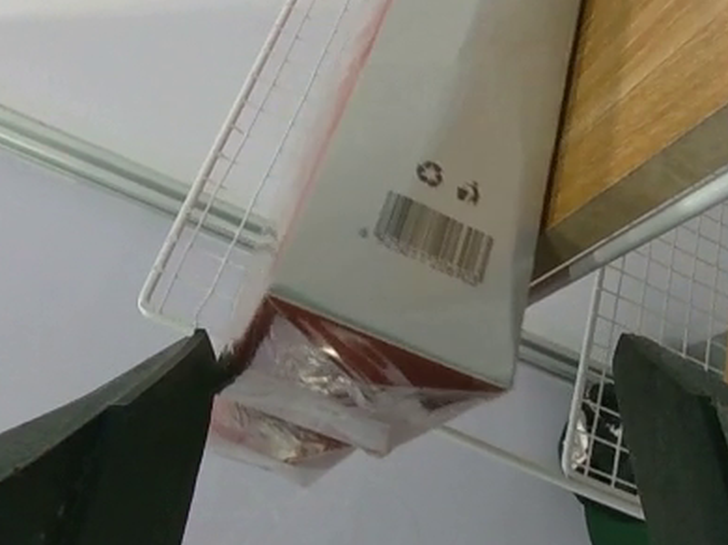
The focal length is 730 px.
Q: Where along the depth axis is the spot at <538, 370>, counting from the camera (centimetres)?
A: Roughly 86 centimetres.
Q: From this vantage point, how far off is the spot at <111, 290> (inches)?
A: Approximately 29 inches.
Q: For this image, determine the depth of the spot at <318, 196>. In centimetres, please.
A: Estimated at 11 centimetres.
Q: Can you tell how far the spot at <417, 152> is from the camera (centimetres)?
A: It's 12 centimetres away.
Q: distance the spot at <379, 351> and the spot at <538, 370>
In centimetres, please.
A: Looks like 78 centimetres.
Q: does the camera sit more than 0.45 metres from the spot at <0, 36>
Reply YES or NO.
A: YES.
